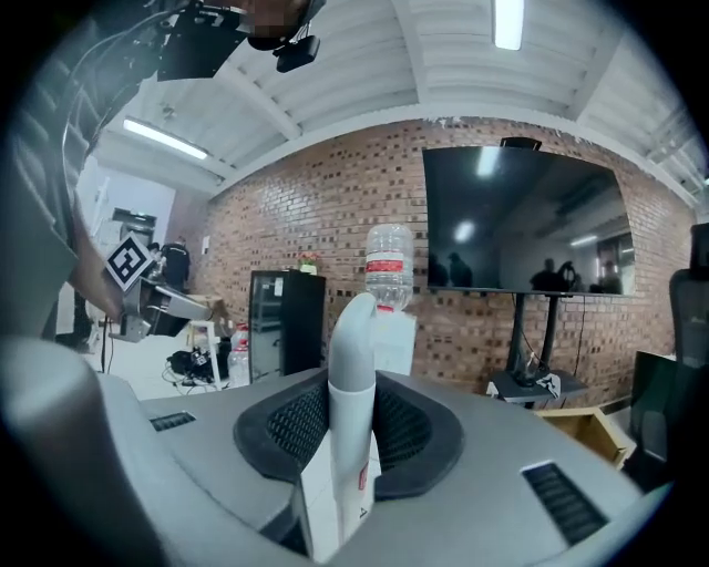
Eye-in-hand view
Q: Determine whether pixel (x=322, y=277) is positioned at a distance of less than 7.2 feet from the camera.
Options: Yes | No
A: Yes
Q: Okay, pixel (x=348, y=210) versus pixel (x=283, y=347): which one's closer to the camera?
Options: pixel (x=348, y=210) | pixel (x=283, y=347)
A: pixel (x=283, y=347)
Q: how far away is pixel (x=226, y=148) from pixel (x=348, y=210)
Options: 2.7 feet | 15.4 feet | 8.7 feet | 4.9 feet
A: 8.7 feet
